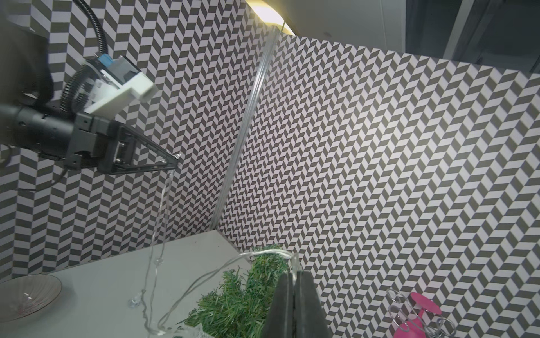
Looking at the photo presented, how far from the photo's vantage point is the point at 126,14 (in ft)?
1.543

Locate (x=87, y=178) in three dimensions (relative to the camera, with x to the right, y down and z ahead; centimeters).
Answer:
(-56.5, 1.0, 54.9)

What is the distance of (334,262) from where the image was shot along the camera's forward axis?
65.4 centimetres

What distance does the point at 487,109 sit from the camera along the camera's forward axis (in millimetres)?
479

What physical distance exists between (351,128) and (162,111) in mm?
632

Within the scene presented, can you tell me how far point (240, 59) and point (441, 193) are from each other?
2.647 feet

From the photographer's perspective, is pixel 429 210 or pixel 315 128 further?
pixel 315 128

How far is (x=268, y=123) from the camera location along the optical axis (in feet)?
2.696

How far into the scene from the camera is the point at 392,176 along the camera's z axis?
0.579 meters

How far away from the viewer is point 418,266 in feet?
1.756

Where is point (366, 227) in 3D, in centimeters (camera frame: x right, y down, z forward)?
(27.5, 15.8, 60.9)

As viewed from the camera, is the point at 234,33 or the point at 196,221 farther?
the point at 196,221

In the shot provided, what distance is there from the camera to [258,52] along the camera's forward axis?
2.643 ft

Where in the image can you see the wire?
[213,273]

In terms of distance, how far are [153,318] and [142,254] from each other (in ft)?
0.791

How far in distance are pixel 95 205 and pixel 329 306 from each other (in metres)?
0.822

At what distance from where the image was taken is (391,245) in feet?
1.873

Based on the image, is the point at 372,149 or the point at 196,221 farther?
the point at 196,221
